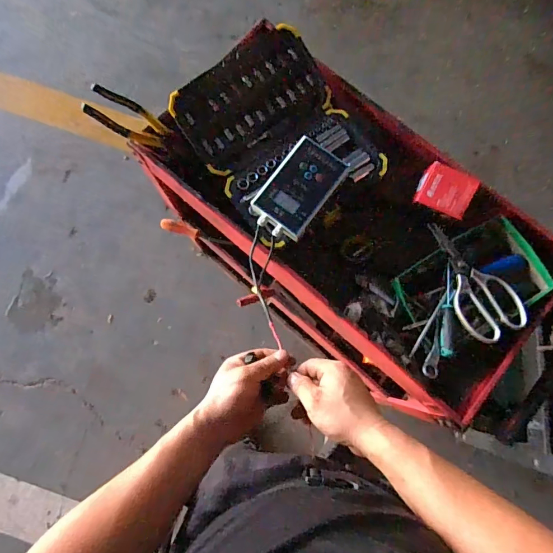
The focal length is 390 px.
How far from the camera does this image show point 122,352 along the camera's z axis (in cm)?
130.5

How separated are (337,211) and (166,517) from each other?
1.636 feet

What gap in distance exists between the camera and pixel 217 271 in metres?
1.350

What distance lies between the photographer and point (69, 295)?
52.66 inches

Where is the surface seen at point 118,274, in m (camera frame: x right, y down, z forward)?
(-0.554, -0.007, 1.368)

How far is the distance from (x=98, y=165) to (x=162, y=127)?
937mm

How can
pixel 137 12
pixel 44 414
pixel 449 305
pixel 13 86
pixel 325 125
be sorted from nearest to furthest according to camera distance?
pixel 449 305 < pixel 325 125 < pixel 44 414 < pixel 13 86 < pixel 137 12

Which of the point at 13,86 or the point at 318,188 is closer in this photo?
the point at 318,188

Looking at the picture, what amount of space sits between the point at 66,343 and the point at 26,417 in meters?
0.253

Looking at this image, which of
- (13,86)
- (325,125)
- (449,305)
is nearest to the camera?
(449,305)

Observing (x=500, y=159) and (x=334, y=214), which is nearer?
(x=334, y=214)

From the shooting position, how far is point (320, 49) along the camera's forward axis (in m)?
1.602

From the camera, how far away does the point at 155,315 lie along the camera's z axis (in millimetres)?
1324

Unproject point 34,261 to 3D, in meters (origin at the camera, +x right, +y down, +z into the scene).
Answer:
(-0.836, -0.051, 1.352)

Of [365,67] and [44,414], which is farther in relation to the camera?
[365,67]

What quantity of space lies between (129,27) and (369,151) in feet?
4.689

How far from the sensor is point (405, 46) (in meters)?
1.496

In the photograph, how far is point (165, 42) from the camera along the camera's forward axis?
5.161 feet

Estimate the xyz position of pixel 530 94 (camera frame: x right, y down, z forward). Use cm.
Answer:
(86.1, -61.8, 132.5)

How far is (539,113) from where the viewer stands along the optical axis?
1.326 metres

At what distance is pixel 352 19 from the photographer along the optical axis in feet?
4.934

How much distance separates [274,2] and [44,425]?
5.659 feet

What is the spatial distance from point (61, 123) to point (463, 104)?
151.5 cm
